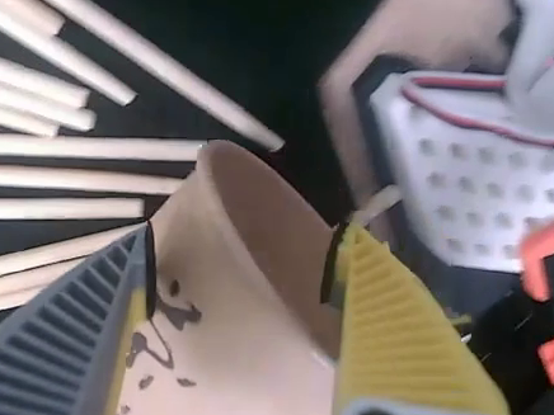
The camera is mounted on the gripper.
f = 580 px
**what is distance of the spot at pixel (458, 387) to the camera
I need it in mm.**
89 mm

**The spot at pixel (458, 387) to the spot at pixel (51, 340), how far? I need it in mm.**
63 mm

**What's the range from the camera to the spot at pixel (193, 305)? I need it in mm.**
132 mm

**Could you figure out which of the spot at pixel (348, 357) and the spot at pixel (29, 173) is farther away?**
the spot at pixel (29, 173)

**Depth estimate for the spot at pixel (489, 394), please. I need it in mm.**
88 mm

